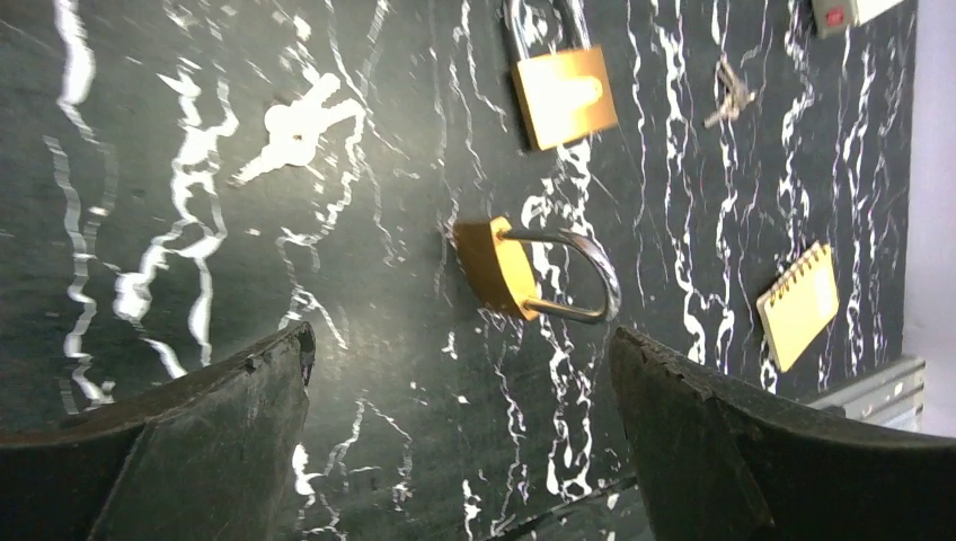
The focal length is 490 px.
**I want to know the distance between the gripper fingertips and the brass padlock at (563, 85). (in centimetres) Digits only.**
20.3

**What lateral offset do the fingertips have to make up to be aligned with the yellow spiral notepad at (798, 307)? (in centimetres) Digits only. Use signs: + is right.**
30.7

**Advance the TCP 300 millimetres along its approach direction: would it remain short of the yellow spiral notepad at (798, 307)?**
No.

